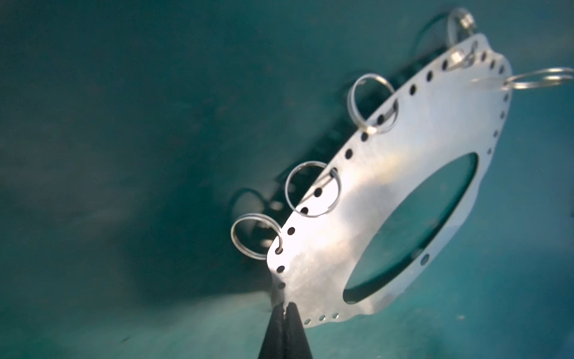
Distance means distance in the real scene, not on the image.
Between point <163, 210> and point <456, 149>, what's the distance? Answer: 15.0 centimeters
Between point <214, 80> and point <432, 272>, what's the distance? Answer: 18.5 centimeters
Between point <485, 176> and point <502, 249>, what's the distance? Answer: 9.7 centimeters
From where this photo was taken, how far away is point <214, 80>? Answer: 6.6 centimeters
